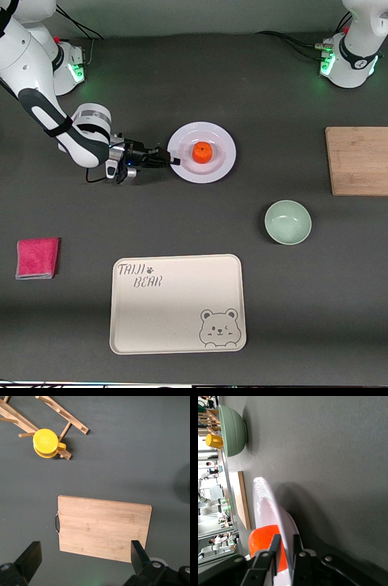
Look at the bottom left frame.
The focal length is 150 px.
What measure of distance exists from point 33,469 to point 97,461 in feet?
0.785

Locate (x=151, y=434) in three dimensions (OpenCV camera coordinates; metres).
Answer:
(0.168, -0.170, 0.459)

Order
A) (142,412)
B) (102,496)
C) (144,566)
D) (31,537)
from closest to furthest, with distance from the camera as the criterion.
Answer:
(144,566), (142,412), (102,496), (31,537)

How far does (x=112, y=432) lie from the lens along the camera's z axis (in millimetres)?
478

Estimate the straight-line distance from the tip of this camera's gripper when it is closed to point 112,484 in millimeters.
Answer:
376

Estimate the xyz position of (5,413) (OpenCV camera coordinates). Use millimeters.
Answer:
(-262, -227, 448)

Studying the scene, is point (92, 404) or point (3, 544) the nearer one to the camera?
point (92, 404)

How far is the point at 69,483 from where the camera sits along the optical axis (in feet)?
1.810

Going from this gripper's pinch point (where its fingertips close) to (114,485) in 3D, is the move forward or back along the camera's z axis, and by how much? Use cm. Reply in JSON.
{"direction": "forward", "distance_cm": 35.8}

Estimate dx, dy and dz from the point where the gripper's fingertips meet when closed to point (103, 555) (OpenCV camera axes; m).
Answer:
(0.044, 0.186, 0.428)

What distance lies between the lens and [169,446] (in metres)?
0.458

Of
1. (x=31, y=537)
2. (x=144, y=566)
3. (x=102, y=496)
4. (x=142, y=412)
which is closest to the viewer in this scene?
(x=144, y=566)

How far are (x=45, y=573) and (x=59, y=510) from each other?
13.30 inches

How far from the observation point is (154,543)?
0.553 m

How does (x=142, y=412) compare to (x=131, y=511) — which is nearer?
(x=142, y=412)

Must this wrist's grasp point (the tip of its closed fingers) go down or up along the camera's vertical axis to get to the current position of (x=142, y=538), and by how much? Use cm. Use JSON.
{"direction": "down", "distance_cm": 10.6}

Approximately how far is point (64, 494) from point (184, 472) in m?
0.405

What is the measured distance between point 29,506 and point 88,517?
9.67 inches

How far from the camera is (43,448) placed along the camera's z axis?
0.419m

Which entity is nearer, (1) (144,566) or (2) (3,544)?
(1) (144,566)

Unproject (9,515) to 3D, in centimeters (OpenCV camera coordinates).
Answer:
(-36.0, 10.1, 64.2)

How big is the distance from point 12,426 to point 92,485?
344 mm

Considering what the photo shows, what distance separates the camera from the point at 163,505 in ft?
1.672

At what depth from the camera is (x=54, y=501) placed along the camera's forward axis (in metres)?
0.584

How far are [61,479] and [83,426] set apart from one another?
19.7 centimetres

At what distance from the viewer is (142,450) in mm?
475

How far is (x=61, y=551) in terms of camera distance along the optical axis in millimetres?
641
